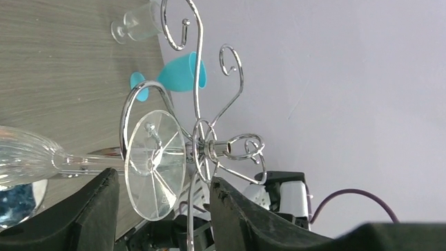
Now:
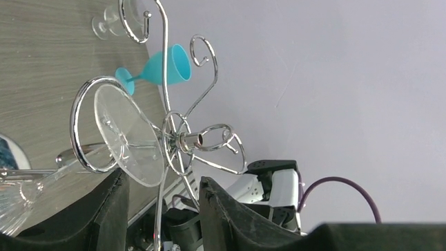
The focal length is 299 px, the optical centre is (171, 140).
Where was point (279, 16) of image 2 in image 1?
[296, 29]
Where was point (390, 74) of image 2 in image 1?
[405, 92]
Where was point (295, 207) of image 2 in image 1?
[307, 218]
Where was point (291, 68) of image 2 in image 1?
[305, 81]
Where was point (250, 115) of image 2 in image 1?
[262, 126]
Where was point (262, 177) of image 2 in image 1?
[270, 188]
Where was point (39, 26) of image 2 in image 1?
[60, 27]
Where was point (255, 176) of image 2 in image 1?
[262, 187]
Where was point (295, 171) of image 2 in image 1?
[303, 183]
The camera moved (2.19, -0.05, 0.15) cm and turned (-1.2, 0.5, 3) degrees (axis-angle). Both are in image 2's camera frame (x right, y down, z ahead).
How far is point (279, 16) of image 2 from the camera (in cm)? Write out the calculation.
In image 1: (296, 29)
Lens distortion: small
Corrected for the turn = (296, 29) rotated by (1.2, -0.5, -3) degrees = (288, 16)
Parallax in x = 288 − 279 = 9 px, too small to triangulate
Estimated depth ≈ 74.3 cm
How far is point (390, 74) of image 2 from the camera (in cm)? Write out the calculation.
In image 1: (405, 92)
Lens distortion: small
Corrected for the turn = (405, 92) rotated by (1.2, -0.5, -3) degrees = (399, 74)
Parallax in x = 399 − 390 = 9 px, too small to triangulate
Estimated depth ≈ 67.9 cm
